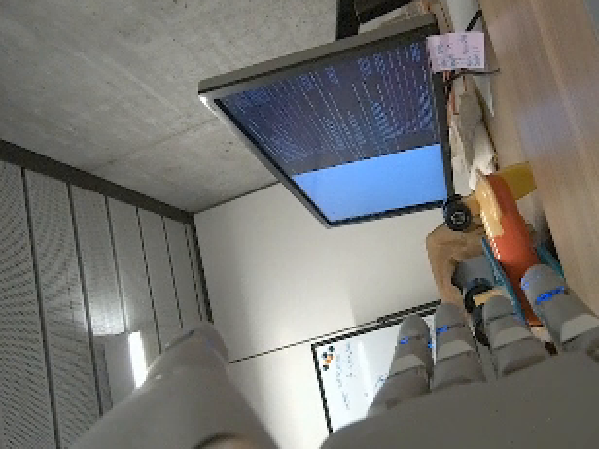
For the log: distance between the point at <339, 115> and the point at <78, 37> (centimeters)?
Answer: Around 100.2 cm, point to point.
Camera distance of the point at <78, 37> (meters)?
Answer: Its depth is about 1.407 m.
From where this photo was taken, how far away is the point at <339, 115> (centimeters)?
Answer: About 76.5 cm from the camera.
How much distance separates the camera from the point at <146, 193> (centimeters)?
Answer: That's 236.3 cm.
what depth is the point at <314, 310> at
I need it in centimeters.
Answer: It's roughly 236.1 cm from the lens.
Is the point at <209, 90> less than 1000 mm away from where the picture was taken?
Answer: yes
